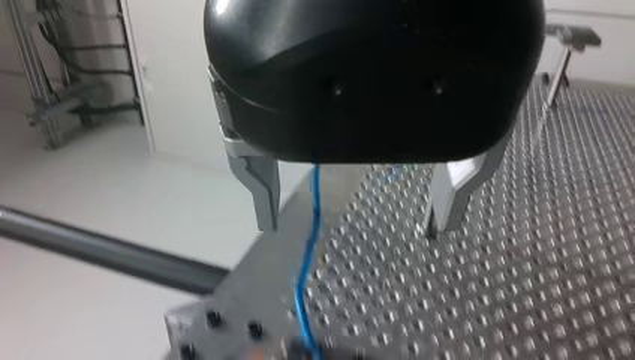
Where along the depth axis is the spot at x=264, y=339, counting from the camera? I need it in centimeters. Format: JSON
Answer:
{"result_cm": 29.3}
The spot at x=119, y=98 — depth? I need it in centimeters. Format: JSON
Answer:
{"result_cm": 200.5}
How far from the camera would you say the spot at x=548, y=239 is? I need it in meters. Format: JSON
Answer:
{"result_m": 0.392}
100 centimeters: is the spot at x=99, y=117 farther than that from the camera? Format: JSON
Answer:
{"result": true}
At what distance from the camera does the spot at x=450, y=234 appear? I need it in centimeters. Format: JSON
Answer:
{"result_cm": 39.2}
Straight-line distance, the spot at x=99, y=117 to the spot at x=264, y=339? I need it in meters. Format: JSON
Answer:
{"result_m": 2.043}
